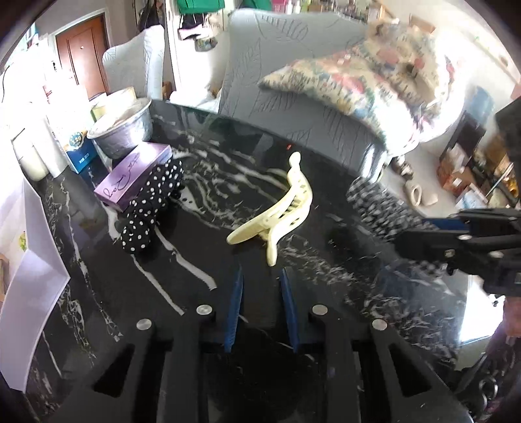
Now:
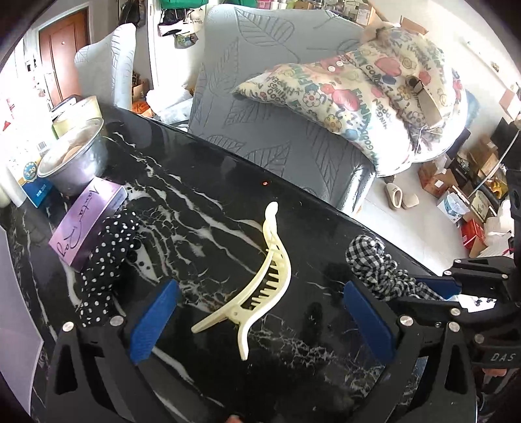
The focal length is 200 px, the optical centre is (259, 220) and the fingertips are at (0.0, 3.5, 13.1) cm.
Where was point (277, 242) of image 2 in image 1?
[301, 177]
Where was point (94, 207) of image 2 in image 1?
[143, 161]
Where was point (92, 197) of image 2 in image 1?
[141, 154]
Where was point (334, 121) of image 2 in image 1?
[344, 102]
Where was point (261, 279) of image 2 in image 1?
[288, 205]
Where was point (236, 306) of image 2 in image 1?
[267, 216]
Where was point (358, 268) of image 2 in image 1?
[360, 204]
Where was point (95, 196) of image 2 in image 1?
[143, 153]
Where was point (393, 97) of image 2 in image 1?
[393, 81]
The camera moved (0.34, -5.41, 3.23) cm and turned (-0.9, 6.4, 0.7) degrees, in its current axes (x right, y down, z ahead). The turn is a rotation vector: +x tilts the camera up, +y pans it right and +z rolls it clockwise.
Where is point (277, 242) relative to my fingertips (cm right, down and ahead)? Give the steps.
Match in image 1: (301, 177)
Lens distortion: small
Without the rotation = (301, 177) rotated by (0.9, -6.4, -0.7) degrees = (278, 174)
Parallax in y = 174 - 242 = -68 px
Pixels from centre = 174 - 220 = -46 px
Depth = (focal length × move down - pixels from centre × move ahead) / parallax = (200 × (-5.41) - (-46) × 3.23) / (-68) = (-1082 - (-148.58)) / (-68) = -933.42 / (-68) = 13.7 cm
Right of the camera = (x - centre x) × depth / focal length = (277 - 259) × 13.7 / 200 = 1.2 cm
Down from the camera = (y - centre y) × depth / focal length = (242 - 220) × 13.7 / 200 = 1.5 cm
Offset = (right, down, depth) - fingertips = (1.2, 1.5, 13.7) - (0.0, 3.5, 13.1) = (1.2, -2.0, 0.6) cm
If I closed now, would that point be between the fingertips? maybe
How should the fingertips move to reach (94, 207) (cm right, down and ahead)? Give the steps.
Match in image 1: (143, 161)
Lens distortion: too large to triangulate
Depth ≈ 13.5 cm
Right of the camera ≈ -14.9 cm
Down from the camera ≈ -1.1 cm
Offset = (right, down, depth) - fingertips = (-14.9, -1.1, 13.5) - (0.0, 3.5, 13.1) = (-14.9, -4.6, 0.4) cm
If I closed now, would that point be between the fingertips? no
